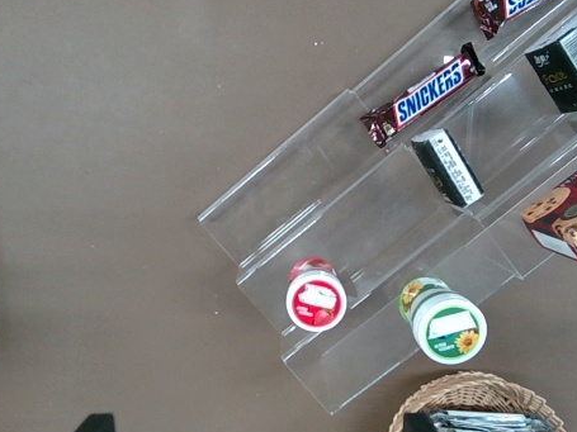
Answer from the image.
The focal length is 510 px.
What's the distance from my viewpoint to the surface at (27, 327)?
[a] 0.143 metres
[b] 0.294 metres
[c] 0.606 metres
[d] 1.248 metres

c

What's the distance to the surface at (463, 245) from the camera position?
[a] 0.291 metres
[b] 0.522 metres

b

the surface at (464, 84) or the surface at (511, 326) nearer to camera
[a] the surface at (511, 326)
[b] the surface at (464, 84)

b

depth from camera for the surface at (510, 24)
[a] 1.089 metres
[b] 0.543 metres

b

